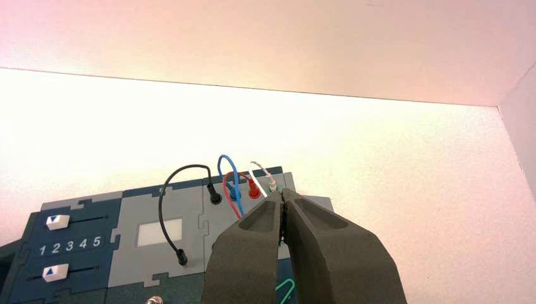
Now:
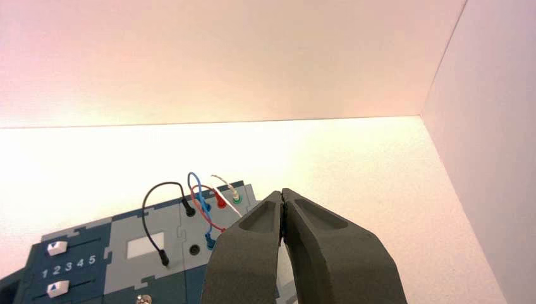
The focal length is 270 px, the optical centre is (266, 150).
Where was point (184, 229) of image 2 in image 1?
[206, 219]
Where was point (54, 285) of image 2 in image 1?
[50, 269]
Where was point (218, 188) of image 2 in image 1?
[253, 172]
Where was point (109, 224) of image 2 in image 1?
[118, 200]
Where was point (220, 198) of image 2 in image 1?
[254, 186]
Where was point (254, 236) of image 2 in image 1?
on the gripper
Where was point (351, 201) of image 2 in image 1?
[404, 203]
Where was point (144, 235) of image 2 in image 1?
[158, 220]
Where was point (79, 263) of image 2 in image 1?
[82, 244]
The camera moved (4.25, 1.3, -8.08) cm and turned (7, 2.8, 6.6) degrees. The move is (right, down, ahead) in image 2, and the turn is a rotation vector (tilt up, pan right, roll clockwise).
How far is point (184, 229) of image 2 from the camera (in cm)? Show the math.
In image 1: (206, 219)
Lens distortion: small
Corrected for the turn = (206, 219) rotated by (-7, -2.8, -6.6) degrees = (200, 264)
Parallax in y = 264 - 229 = 35 px
Pixels from centre = 264 - 150 = 114 px
Depth = (focal length · move down - pixels from centre · move ahead) / parallax = (270 · 1.3 - 114 · (-8.08)) / 35 = (351 - (-921.12)) / 35 = 1272.12 / 35 = 36.3 cm
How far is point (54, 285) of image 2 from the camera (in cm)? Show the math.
In image 1: (50, 269)
Lens distortion: small
Corrected for the turn = (50, 269) rotated by (-7, -2.8, -6.6) degrees = (30, 346)
Parallax in y = 346 - 285 = 61 px
Pixels from centre = 346 - 150 = 196 px
Depth = (focal length · move down - pixels from centre · move ahead) / parallax = (270 · 1.3 - 196 · (-8.08)) / 61 = (351 - (-1583.68)) / 61 = 1934.68 / 61 = 31.7 cm
